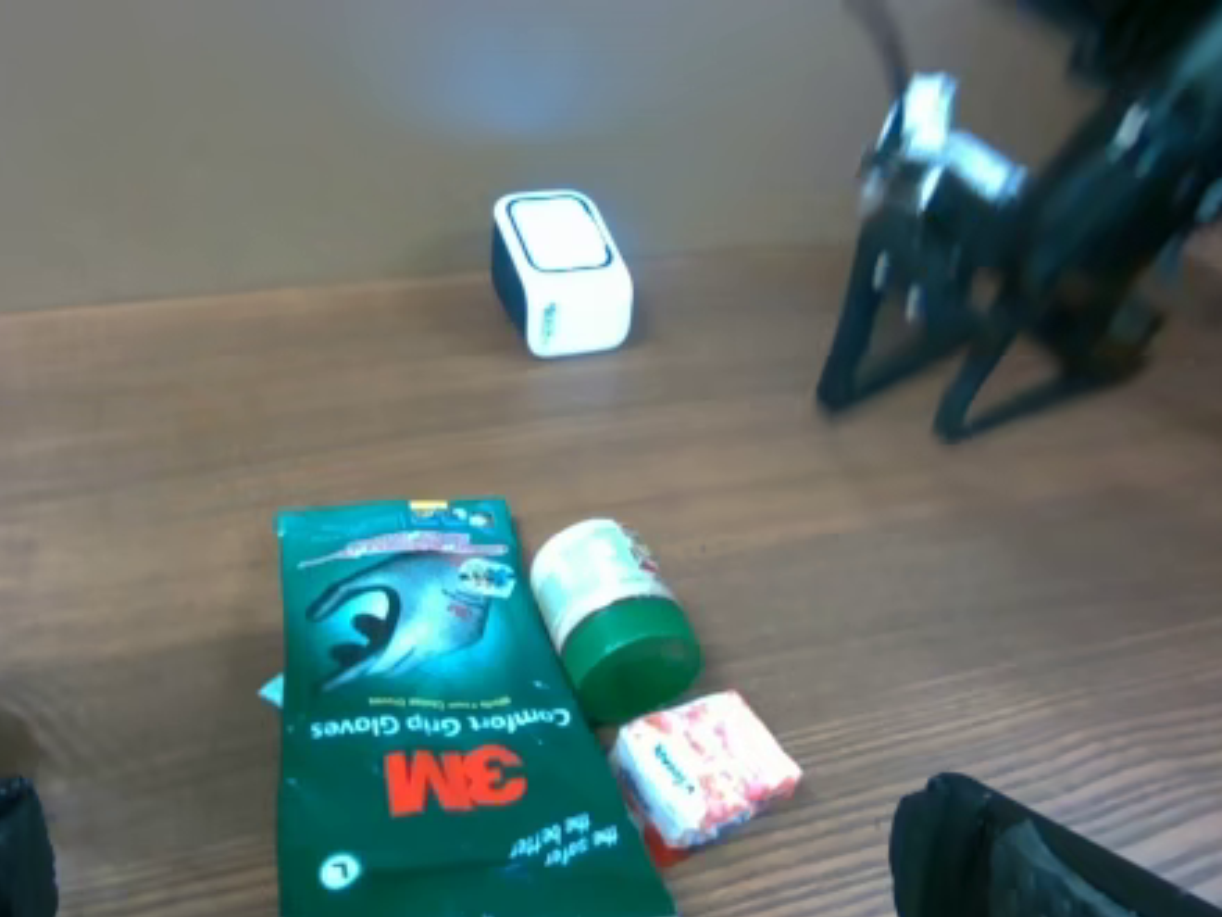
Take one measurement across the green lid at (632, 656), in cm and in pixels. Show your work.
True size ~ 6.0 cm
Edge pixels: (574, 682), (691, 632)
Apparent size = sqrt((691 - 574)**2 + (682 - 632)**2) = 127 px
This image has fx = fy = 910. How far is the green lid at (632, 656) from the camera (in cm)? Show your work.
Depth = focal length * true size / apparent size = 910 * 6.0 / 127 = 43.0 cm
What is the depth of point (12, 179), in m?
0.659
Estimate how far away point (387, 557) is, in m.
0.483
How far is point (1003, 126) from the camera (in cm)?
87.8
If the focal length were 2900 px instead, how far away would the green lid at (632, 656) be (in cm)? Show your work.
Depth = focal length * true size / apparent size = 2900 * 6.0 / 127 = 137.0 cm
